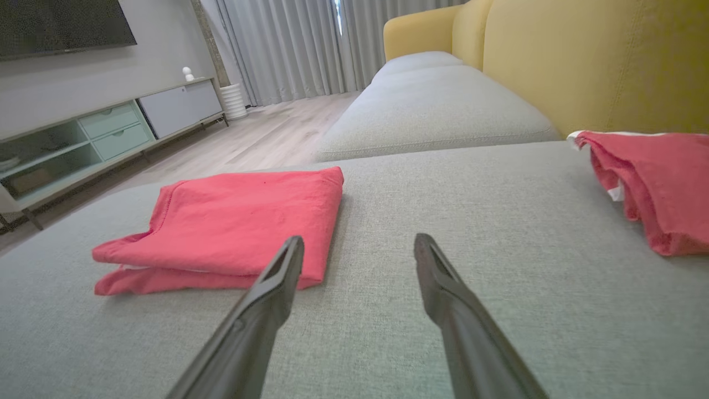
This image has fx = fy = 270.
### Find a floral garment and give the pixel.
I don't see the floral garment anywhere in the frame.

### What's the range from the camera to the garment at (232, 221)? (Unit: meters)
About 0.249 m.

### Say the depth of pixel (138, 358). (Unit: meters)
I'd say 0.195 m.

